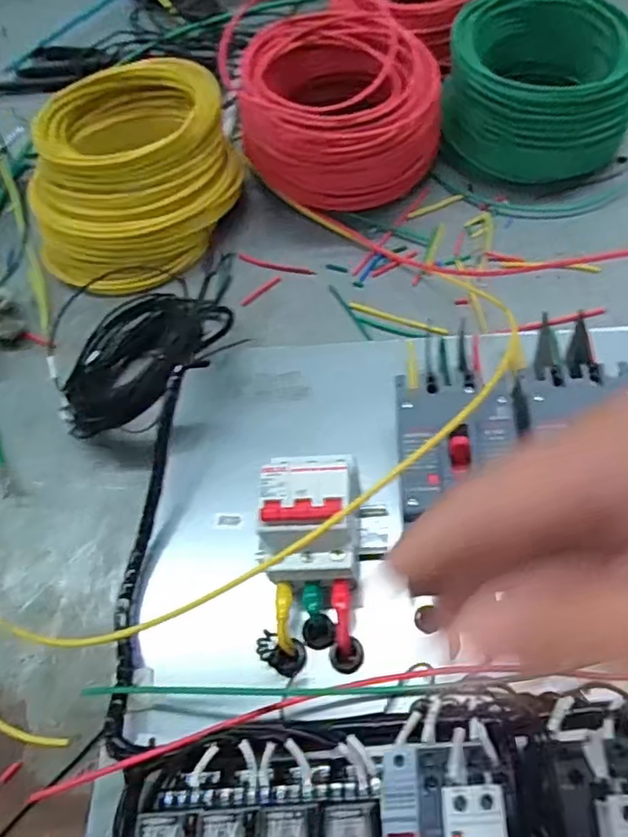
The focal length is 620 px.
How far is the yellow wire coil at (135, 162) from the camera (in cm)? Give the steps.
Opposite edges: (140, 60), (138, 293)
Real size: about 21.1 cm
Size in the image = sqrt((140 - 138)^2 + (293 - 60)^2) = 233 px
Distance = focal length * real size / size in the image = 620 * 21.1 / 233 = 56.1 cm
